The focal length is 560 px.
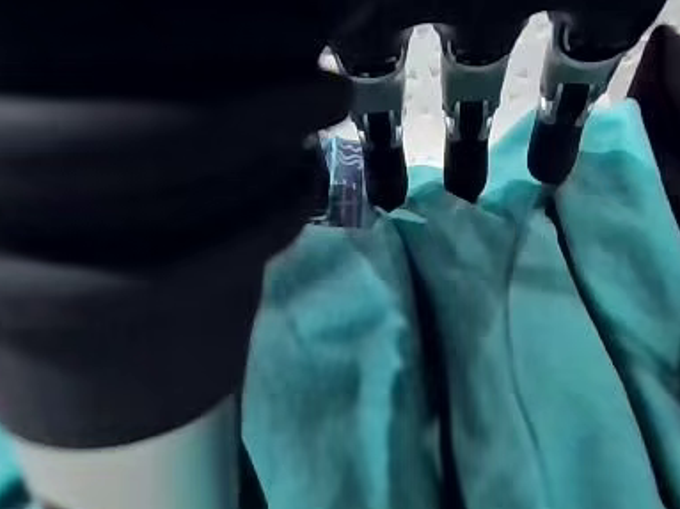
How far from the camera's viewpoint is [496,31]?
98 mm

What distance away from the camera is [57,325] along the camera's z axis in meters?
0.055

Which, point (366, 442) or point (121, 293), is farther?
point (366, 442)

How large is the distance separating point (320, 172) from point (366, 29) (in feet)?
0.101

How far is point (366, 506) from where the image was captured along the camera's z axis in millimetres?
116

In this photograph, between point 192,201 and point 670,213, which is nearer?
point 192,201

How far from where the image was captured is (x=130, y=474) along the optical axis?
6.7cm

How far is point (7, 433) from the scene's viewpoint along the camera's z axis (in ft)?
0.216

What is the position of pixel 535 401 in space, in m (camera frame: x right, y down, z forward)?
(0.044, 0.033, 0.123)

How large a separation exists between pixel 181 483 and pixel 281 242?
0.033 m

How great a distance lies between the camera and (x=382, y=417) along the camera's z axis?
0.124 meters

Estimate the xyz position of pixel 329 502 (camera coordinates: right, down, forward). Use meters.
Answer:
(-0.002, 0.053, 0.117)

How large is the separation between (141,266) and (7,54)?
0.067ft

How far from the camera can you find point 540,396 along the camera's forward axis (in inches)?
4.87

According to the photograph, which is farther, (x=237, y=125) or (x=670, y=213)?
(x=670, y=213)

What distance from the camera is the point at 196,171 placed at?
0.175 feet

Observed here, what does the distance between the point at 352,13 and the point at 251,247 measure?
0.027 meters

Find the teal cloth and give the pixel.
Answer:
(542, 430)
